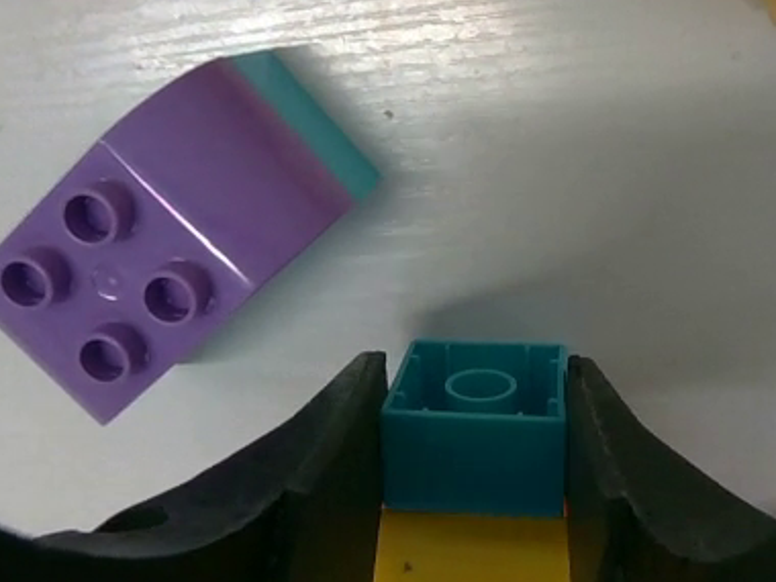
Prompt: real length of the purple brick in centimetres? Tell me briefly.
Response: Probably 5.4 cm.

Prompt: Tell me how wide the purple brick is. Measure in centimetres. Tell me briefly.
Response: 3.1 cm wide.

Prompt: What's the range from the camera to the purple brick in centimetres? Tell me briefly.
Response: Somewhere near 11.6 cm.

